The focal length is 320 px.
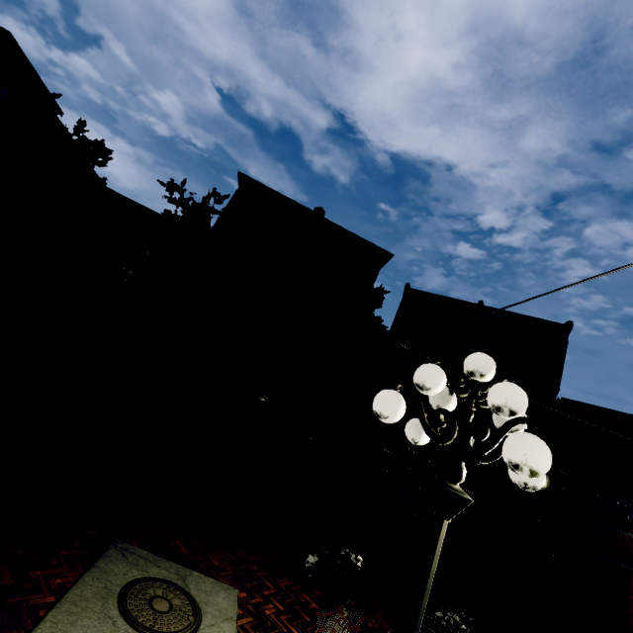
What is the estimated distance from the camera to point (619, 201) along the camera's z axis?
75000 mm

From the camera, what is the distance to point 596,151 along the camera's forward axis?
76.1 meters

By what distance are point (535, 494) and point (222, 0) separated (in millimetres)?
114921

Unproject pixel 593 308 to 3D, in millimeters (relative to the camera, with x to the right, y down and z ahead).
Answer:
(67167, -2035, 76625)

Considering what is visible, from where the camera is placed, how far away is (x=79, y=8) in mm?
74750

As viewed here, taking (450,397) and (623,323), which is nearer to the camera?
(450,397)

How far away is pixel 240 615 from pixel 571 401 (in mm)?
20098

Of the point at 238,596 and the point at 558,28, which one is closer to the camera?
the point at 238,596

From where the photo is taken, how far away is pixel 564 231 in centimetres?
7994

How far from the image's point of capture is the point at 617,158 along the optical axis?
7450 cm

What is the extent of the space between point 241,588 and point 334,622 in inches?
68.7

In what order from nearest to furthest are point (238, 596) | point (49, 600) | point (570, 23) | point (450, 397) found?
point (450, 397) → point (49, 600) → point (238, 596) → point (570, 23)

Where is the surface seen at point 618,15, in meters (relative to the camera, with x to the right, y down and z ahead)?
(66.53, -66.31, 69.69)

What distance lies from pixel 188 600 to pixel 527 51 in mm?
113148

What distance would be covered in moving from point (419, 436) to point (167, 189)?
1470 centimetres

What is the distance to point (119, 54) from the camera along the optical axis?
7950 centimetres

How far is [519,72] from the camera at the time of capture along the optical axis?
3093 inches

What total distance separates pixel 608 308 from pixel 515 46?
2651 inches

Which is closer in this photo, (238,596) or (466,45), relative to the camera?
(238,596)

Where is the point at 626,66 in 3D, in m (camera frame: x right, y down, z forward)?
(69.86, -56.27, 71.31)

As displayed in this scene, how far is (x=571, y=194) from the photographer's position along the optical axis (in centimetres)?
7900

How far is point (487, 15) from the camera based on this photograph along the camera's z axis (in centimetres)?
7700

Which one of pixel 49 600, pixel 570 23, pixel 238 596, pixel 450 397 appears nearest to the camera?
pixel 450 397
